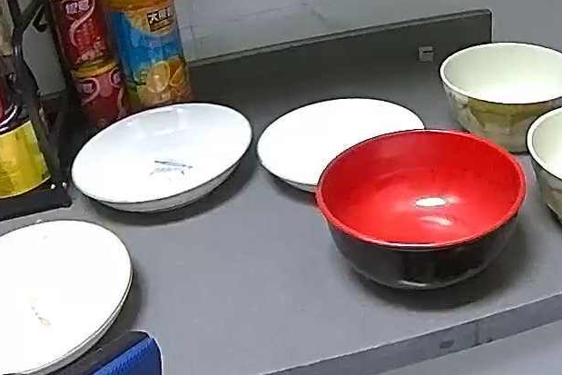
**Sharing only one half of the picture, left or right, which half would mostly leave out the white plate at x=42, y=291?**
Right

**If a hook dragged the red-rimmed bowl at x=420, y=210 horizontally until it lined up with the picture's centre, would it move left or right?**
Left

